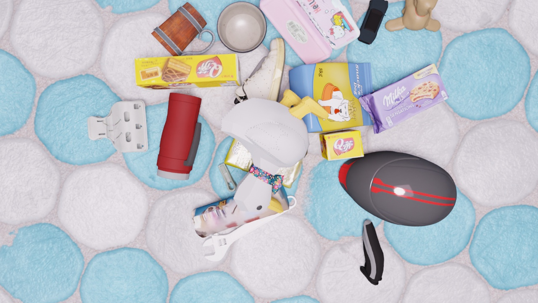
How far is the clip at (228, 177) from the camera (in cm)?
95.9
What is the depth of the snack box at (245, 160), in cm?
94.7
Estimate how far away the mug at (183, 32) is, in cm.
91.4
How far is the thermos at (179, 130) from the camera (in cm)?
91.7
